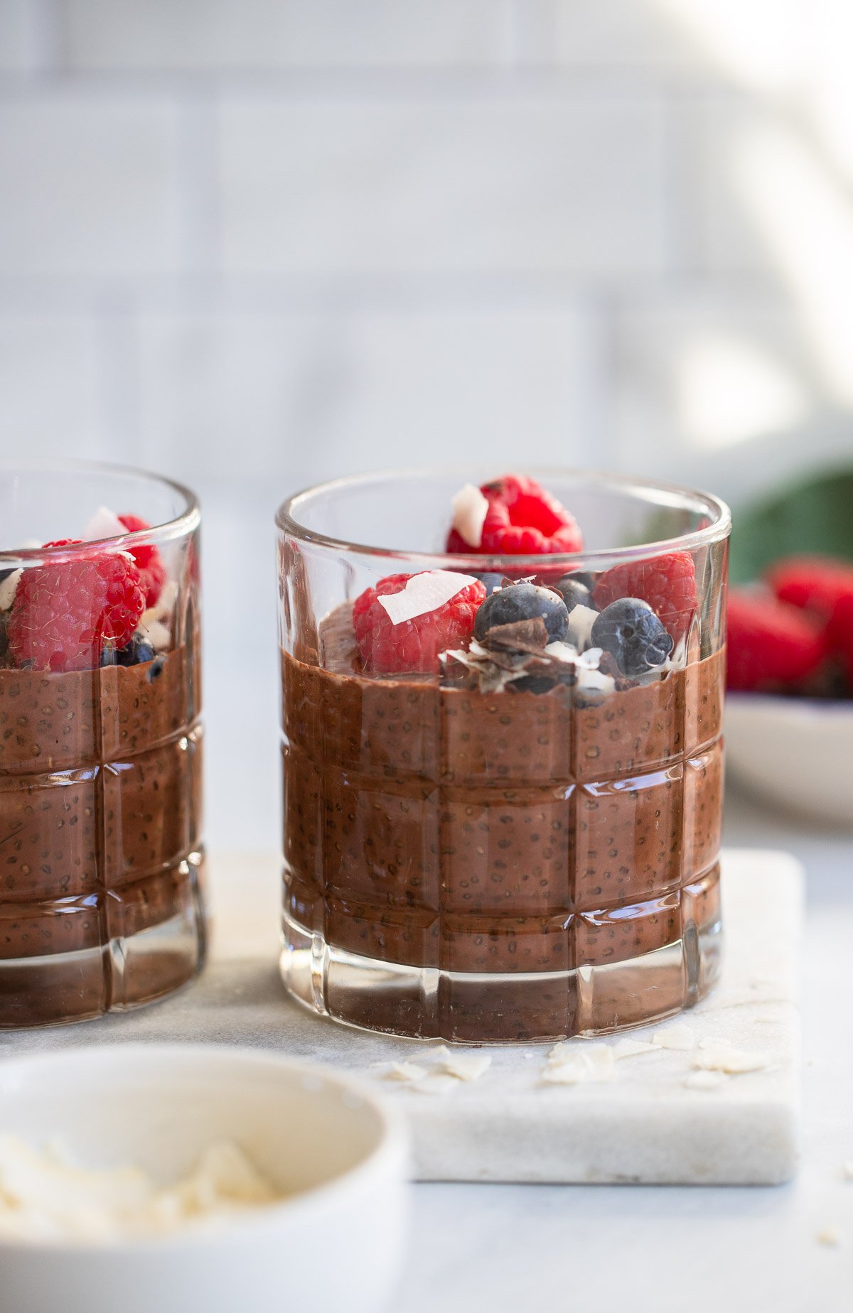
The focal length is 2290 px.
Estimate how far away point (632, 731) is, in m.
0.402
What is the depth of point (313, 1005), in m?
0.430
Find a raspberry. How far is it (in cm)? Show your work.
Position in the image: (74, 611)
Edge pixels: (9, 649), (138, 571)
Apparent size = sqrt((138 - 9)^2 + (649 - 571)^2) = 151 px
Physical size ≈ 2.7 cm
Depth = focal length * physical size / apparent size = 2290 * 2.7 / 151 = 40.9 cm
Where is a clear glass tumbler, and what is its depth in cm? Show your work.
Position in the image: (502, 769)
Edge pixels: (490, 473), (498, 1040)
Apparent size = sqrt((498 - 490)^2 + (1040 - 473)^2) = 567 px
Physical size ≈ 10.1 cm
Depth = focal length * physical size / apparent size = 2290 * 10.1 / 567 = 40.8 cm
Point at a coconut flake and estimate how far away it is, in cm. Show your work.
Position in the image: (424, 594)
Edge pixels: (385, 611), (472, 575)
Apparent size = sqrt((472 - 385)^2 + (611 - 575)^2) = 94 px
Physical size ≈ 1.6 cm
Depth = focal length * physical size / apparent size = 2290 * 1.6 / 94 = 39.0 cm
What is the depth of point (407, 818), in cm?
40.4
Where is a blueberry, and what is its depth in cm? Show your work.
Position in the image: (522, 609)
Edge pixels: (478, 611), (566, 611)
Apparent size = 566 - 478 = 88 px
Physical size ≈ 1.5 cm
Depth = focal length * physical size / apparent size = 2290 * 1.5 / 88 = 39.0 cm
